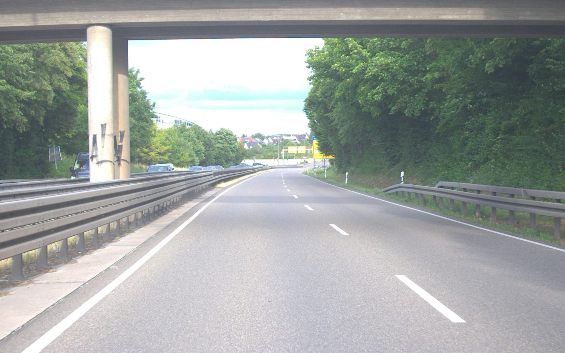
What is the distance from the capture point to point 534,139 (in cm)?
3958

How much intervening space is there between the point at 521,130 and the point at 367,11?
22.5 meters

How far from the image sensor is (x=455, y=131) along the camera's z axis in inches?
2381

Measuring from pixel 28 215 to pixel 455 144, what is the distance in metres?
48.9

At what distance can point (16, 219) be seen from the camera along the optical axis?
37.9 ft

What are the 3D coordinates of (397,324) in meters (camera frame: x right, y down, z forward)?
(1.09, 1.40, 9.38)

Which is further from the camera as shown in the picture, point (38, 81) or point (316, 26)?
point (38, 81)

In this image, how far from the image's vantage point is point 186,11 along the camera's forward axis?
2346cm

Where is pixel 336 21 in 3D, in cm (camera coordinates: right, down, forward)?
(130, -352, 2363)

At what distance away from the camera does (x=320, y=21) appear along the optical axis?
941 inches

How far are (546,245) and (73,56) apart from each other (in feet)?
156

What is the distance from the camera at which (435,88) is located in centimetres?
5375

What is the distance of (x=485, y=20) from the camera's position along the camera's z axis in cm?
2320

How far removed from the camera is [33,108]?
62395mm

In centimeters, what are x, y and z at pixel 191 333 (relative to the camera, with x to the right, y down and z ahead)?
(-79, 141, 889)

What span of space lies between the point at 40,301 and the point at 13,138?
5682cm

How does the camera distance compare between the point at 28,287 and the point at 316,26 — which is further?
the point at 316,26

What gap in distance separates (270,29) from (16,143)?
42.9 m

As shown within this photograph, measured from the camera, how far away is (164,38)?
88.3 feet

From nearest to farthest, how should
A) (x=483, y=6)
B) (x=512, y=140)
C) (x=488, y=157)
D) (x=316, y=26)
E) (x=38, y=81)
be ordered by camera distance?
1. (x=483, y=6)
2. (x=316, y=26)
3. (x=512, y=140)
4. (x=488, y=157)
5. (x=38, y=81)

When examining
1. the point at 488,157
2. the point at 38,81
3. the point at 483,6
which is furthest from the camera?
the point at 38,81

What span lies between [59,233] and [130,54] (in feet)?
44.8

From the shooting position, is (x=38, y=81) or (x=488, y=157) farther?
(x=38, y=81)
